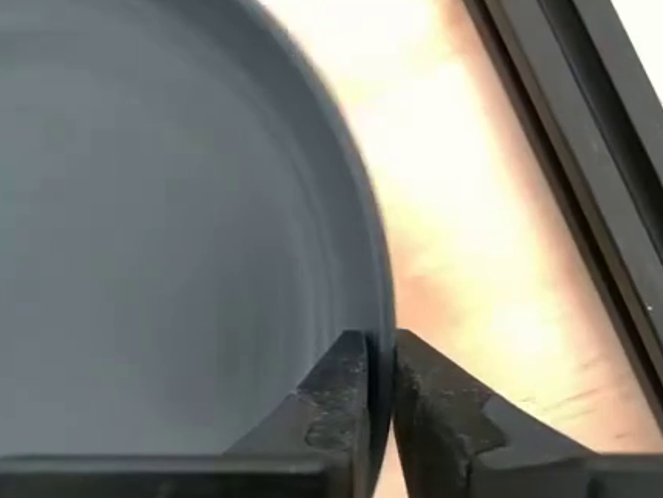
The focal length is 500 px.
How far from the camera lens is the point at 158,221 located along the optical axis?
13.3 cm

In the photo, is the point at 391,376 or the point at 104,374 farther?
the point at 104,374

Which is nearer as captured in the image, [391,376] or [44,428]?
[391,376]

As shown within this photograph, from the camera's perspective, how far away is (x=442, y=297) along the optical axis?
0.398ft

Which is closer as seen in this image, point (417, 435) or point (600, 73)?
point (417, 435)

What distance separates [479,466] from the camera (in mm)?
58

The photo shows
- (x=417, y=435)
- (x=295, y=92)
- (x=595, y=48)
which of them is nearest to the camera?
(x=417, y=435)

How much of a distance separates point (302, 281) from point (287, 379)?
25 mm

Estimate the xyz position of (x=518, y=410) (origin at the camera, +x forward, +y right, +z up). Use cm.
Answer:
(6.9, 2.6, -2.3)

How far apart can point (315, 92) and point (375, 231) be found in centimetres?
3.7

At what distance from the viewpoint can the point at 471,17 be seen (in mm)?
124

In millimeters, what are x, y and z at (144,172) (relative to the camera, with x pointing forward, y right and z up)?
(133, -49, 20)

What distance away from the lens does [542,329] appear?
11.7cm

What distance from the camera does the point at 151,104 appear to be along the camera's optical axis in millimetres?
132

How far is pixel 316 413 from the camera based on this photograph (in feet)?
0.222

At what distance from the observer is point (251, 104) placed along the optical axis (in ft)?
0.417

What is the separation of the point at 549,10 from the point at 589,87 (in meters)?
0.019

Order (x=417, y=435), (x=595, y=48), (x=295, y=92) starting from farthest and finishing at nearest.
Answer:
(x=295, y=92) > (x=595, y=48) > (x=417, y=435)

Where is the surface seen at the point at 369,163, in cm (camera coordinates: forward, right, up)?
(12.6, 0.9, 2.1)

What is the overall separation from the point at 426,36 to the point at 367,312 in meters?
0.070

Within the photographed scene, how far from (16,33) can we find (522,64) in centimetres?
12.8

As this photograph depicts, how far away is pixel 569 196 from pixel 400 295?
45mm

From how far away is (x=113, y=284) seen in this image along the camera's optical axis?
134mm
